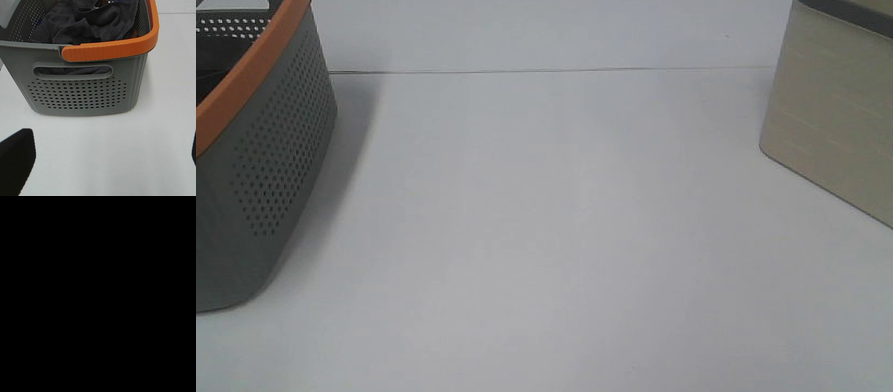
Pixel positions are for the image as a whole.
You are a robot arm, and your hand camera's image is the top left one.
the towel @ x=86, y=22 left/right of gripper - Left
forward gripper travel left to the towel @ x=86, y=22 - 0.367 meters
